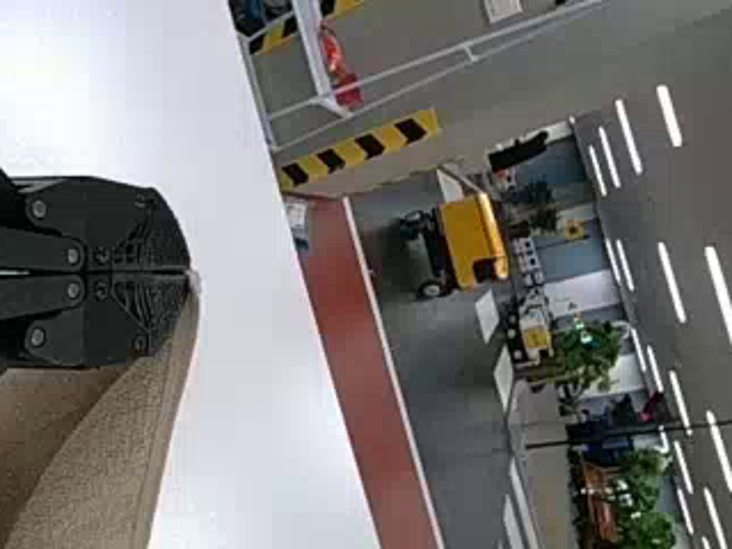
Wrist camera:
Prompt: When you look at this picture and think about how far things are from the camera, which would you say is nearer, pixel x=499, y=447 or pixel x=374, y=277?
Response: pixel x=374, y=277

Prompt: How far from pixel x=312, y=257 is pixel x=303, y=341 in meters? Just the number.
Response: 2.0

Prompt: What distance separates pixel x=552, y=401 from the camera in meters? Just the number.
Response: 9.1

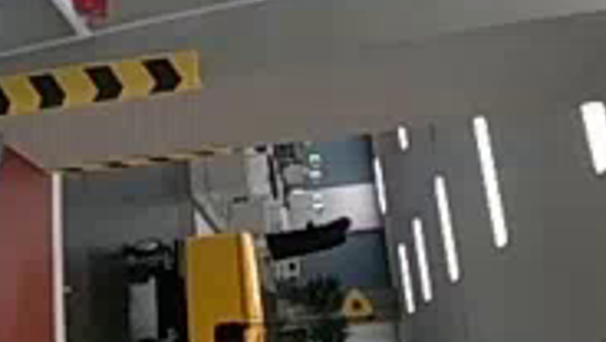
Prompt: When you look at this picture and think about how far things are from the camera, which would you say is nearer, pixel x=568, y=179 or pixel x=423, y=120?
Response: pixel x=423, y=120

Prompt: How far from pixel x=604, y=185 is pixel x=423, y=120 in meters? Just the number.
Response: 1.8

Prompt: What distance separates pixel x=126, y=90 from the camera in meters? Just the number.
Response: 2.2

